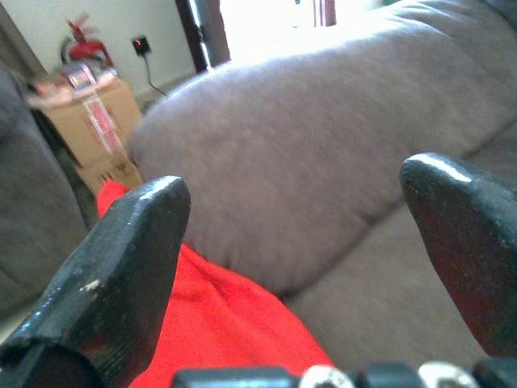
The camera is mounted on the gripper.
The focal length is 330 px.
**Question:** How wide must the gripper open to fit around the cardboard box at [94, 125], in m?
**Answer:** 0.224 m

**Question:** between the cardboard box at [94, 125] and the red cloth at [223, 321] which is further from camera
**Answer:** the cardboard box

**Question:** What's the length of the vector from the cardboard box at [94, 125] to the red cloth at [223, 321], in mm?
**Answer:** 858 mm

